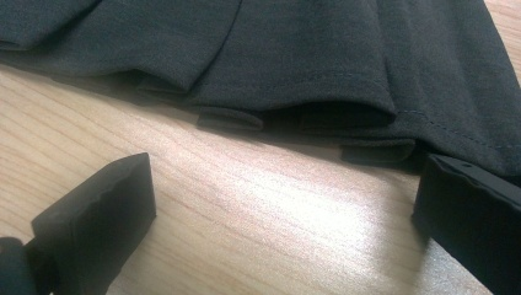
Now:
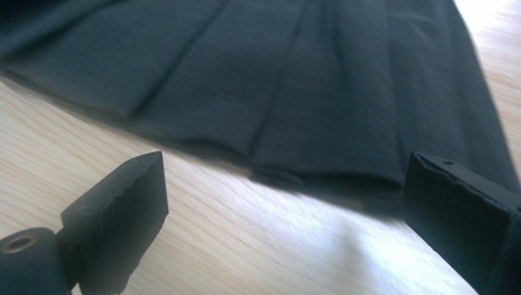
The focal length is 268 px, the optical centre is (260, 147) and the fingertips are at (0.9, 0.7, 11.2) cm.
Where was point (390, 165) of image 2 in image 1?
[376, 89]
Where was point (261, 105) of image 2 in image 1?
[211, 36]
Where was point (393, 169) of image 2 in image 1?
[381, 93]
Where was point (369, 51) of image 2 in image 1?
out of view
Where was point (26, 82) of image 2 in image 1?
out of view
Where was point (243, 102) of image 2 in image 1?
[189, 34]
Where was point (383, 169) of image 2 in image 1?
[368, 93]
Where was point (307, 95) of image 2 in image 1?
[269, 22]
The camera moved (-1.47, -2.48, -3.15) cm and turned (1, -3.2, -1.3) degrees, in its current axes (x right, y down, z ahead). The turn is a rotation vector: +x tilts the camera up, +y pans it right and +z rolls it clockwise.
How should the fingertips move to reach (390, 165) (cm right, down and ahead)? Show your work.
Match in image 1: (376, 89)
Lens distortion: small
With the camera's turn undone = (376, 89) rotated by (-1, 3.2, 1.3) degrees = (395, 95)
Disparity in y = 95 - 165 = -70 px
Pixels from centre = 95 - 147 = -52 px
Depth = (focal length × move down - pixels from centre × move ahead) / disparity = (268 × (-2.48) - (-52) × (-3.15)) / (-70) = (-664.64 - 163.8) / (-70) = -828.44 / (-70) = 11.8 cm
Right of the camera = (x - centre x) × depth / focal length = (390 - 260) × 11.8 / 268 = 5.7 cm
Down from the camera = (y - centre y) × depth / focal length = (165 - 147) × 11.8 / 268 = 0.8 cm
From the fingertips = (right, down, depth) - fingertips = (5.7, 0.8, 11.8) - (0.9, 0.7, 11.2) = (4.8, 0.1, 0.6) cm
Between the fingers? maybe
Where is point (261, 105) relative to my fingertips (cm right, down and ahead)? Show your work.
Match in image 1: (211, 36)
Lens distortion: small
With the camera's turn undone = (211, 36) rotated by (-1, 3.2, 1.3) degrees = (229, 41)
Disparity in y = 41 - 105 = -64 px
Pixels from centre = 41 - 147 = -106 px
Depth = (focal length × move down - pixels from centre × move ahead) / disparity = (268 × (-2.48) - (-106) × (-3.15)) / (-64) = (-664.64 - 333.9) / (-64) = -998.54 / (-64) = 15.6 cm
Right of the camera = (x - centre x) × depth / focal length = (261 - 260) × 15.6 / 268 = 0.1 cm
Down from the camera = (y - centre y) × depth / focal length = (105 - 147) × 15.6 / 268 = -2.4 cm
From the fingertips = (right, down, depth) - fingertips = (0.1, -2.4, 15.6) - (0.9, 0.7, 11.2) = (-0.8, -3.1, 4.4) cm
Between the fingers? no
